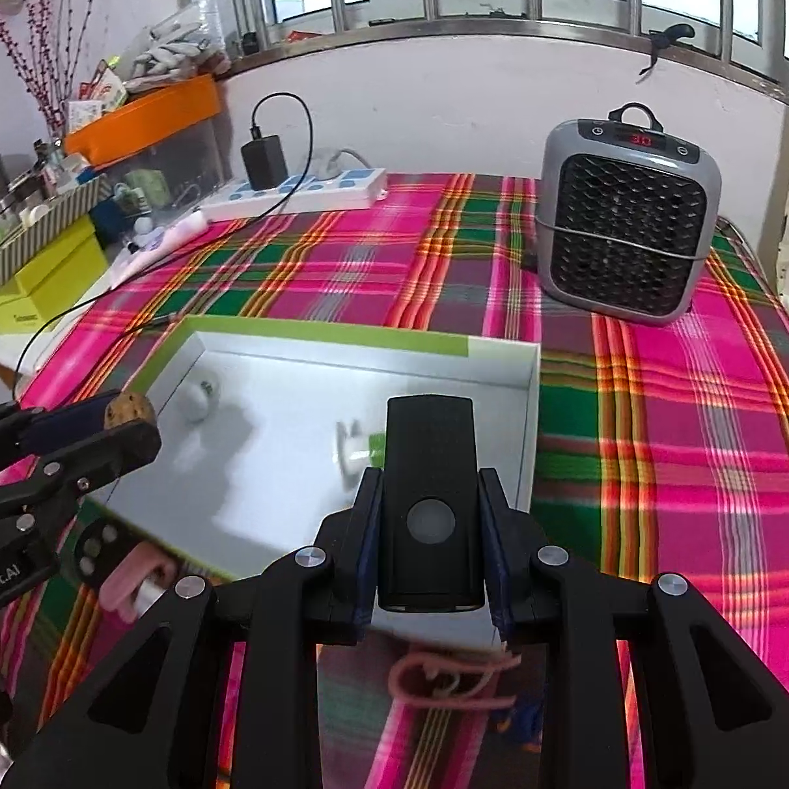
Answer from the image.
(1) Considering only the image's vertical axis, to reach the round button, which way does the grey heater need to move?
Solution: Down
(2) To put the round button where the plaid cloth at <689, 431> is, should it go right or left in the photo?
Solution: Right
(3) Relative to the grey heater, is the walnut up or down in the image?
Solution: Down
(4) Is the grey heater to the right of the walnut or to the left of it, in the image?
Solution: Right
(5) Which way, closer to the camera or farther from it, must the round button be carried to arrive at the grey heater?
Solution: Farther
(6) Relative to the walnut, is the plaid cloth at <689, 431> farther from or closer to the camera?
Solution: Farther
